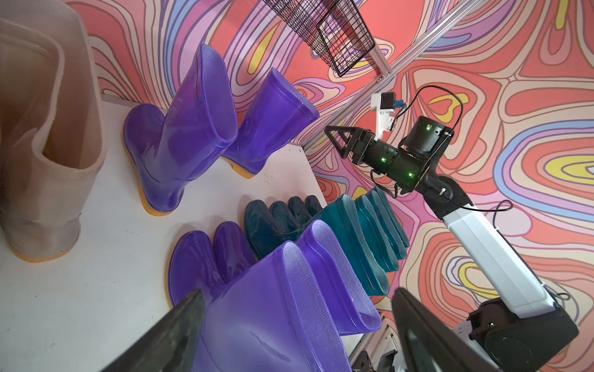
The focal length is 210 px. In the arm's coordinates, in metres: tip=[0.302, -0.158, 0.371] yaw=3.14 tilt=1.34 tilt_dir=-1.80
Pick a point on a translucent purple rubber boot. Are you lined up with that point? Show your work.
Translucent purple rubber boot: pixel (174, 143)
Spot straight below the gripper: (111, 368)
Error right in the image ≈ -0.076 m, after correcting for the viewing angle (in raw pixels, the point is right of the landing spot)
Error up in the image ≈ 0.211 m
Image right, in the arm's axes = (cos(yaw), sin(yaw)) = (cos(3.14), sin(3.14)) = (-1.000, 0.002)
Image up, in the arm's axes = (-sin(yaw), cos(yaw)) = (-0.002, -1.000)
Move = error right * image right + error up * image up = -0.076 * (-1.000, 0.002) + 0.211 * (-0.002, -1.000) = (0.076, -0.211) m
Target = tip + move = (0.302, -0.158) + (0.076, -0.211) = (0.378, -0.369) m
Distance to move = sqrt(0.076^2 + (-0.211)^2) = 0.224 m
Lined up (within 0.02 m)? 0.224 >= 0.02, so no
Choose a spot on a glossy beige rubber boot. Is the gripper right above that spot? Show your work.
Glossy beige rubber boot: pixel (58, 169)
Spot straight below the gripper: (111, 368)
Error right in the image ≈ -0.118 m
Error up in the image ≈ 0.067 m
Image right, in the arm's axes = (cos(yaw), sin(yaw)) = (cos(3.14), sin(3.14)) = (-1.000, 0.002)
Image up, in the arm's axes = (-sin(yaw), cos(yaw)) = (-0.002, -1.000)
Move = error right * image right + error up * image up = -0.118 * (-1.000, 0.002) + 0.067 * (-0.002, -1.000) = (0.118, -0.067) m
Target = tip + move = (0.302, -0.158) + (0.118, -0.067) = (0.420, -0.225) m
Distance to move = sqrt(0.118^2 + (-0.067)^2) = 0.136 m
Lined up (within 0.02 m)? 0.136 >= 0.02, so no
